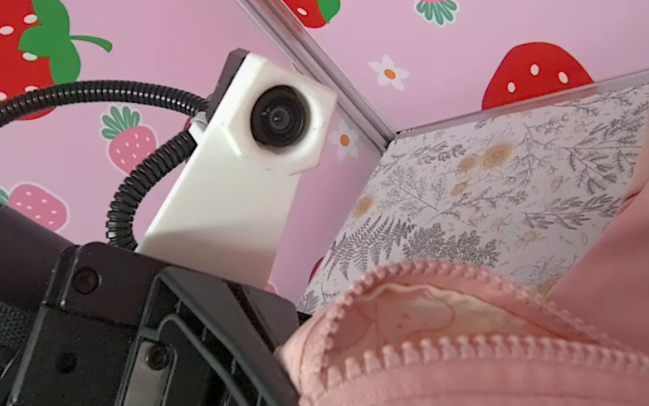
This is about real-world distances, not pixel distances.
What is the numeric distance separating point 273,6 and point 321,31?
0.079m

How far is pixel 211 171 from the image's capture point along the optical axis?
192 millimetres

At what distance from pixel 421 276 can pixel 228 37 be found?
0.743 m

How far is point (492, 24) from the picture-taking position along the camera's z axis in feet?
2.169

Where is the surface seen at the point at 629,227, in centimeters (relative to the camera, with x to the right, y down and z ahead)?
(20.0, 1.5, 38.4)

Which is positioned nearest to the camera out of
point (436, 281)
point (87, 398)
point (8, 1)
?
point (436, 281)

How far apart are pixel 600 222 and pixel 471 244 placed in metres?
0.131

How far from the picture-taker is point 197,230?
0.197 meters

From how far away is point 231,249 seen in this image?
0.660 feet

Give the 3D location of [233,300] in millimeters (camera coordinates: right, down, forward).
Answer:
(-28, 27, 166)

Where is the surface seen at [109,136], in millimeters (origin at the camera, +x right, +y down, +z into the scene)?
(-280, -81, 705)

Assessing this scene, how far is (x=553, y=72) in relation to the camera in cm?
66.6

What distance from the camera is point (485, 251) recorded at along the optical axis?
572 mm

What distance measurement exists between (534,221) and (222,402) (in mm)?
450

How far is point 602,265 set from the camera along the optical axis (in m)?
0.388

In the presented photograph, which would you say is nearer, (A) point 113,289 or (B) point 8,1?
(A) point 113,289

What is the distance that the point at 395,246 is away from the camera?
27.23 inches

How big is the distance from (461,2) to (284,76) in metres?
0.539

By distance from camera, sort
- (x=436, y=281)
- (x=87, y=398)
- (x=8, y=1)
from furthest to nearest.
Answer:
(x=8, y=1)
(x=87, y=398)
(x=436, y=281)

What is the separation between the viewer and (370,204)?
31.45 inches

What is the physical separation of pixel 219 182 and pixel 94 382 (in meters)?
0.071
